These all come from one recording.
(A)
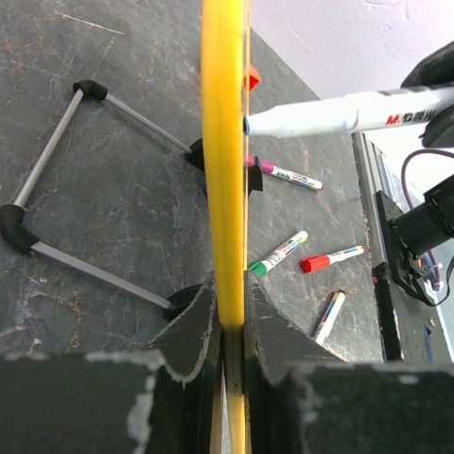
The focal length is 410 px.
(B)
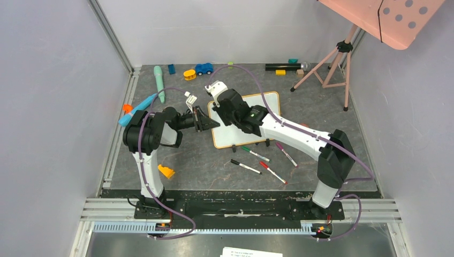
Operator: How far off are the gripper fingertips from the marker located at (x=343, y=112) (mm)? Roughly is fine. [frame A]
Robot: 72
